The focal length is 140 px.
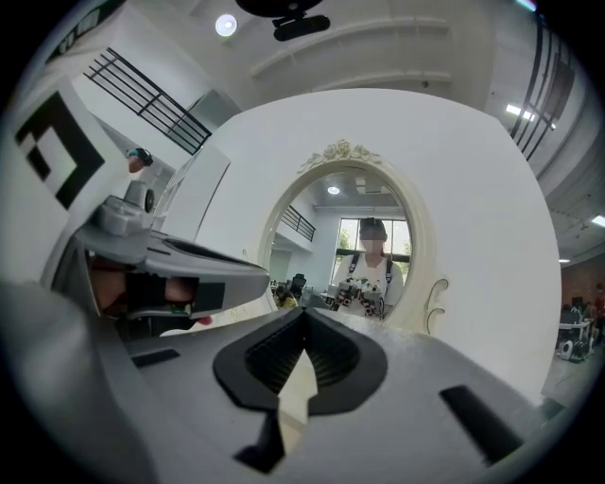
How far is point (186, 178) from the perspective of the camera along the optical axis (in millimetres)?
779

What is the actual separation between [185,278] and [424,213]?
42.3 cm

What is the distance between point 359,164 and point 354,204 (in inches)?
5.38

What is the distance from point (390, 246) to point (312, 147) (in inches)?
19.16

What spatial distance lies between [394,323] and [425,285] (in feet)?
0.338

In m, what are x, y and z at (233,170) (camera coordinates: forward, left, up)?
(0.838, 0.478, 0.455)

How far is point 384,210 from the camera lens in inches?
14.60

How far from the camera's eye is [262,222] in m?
0.505

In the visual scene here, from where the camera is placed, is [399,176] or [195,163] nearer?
[399,176]

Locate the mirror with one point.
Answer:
(355, 247)

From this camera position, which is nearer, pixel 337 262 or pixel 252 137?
pixel 337 262

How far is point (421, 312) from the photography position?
0.743ft

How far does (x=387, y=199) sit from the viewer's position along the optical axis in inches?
14.63

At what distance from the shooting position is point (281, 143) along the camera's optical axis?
67.2cm

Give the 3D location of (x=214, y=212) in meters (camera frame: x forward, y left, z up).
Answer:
(0.781, 0.565, 0.163)

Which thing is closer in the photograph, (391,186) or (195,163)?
(391,186)

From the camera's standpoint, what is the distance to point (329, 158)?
0.459 metres

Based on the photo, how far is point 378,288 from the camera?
0.316 metres
